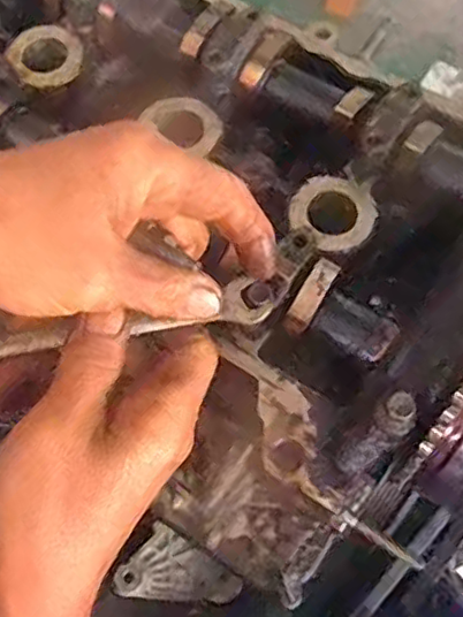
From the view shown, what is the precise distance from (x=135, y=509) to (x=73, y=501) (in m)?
0.027

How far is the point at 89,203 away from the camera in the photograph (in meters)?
0.232

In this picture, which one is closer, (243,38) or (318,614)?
(243,38)

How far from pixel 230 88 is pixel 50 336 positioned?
6.18 inches

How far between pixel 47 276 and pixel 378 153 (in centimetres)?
17.0

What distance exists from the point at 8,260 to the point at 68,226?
0.074ft

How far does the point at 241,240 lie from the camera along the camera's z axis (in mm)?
270

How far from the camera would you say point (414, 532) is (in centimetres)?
72.5

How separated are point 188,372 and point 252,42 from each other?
177 mm

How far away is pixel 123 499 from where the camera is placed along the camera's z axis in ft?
0.821

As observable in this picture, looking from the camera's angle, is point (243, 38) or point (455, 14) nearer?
point (243, 38)

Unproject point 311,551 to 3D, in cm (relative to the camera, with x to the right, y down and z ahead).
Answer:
(7.4, 22.9, 65.2)

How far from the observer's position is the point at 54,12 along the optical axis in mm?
385

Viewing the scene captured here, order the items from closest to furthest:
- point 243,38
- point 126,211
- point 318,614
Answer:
point 126,211, point 243,38, point 318,614

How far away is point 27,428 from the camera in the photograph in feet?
0.805

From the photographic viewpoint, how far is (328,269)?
29.2 centimetres

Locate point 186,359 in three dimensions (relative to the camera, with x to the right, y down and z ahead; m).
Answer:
(-0.018, 0.020, 0.273)

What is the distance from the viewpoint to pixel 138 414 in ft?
0.847

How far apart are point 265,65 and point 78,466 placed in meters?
0.217

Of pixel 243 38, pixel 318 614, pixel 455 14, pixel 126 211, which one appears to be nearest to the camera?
pixel 126 211

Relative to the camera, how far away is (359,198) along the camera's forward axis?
335 mm

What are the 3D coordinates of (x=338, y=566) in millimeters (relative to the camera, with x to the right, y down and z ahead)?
(112, 276, 740)

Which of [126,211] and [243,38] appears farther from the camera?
[243,38]
